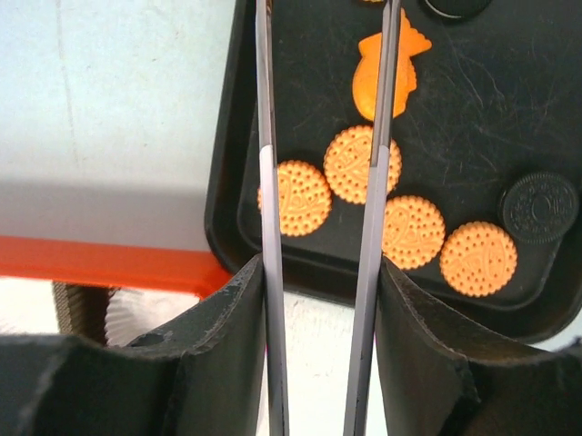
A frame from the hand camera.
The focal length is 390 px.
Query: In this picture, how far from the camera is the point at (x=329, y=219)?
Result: 26.2 centimeters
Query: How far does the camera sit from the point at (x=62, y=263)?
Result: 25.8 centimeters
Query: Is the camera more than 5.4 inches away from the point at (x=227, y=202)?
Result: yes
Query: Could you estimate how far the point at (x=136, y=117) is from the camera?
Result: 27.2 centimeters
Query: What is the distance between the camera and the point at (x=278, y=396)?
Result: 12.1 centimeters
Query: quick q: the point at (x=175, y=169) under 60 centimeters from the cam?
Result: yes
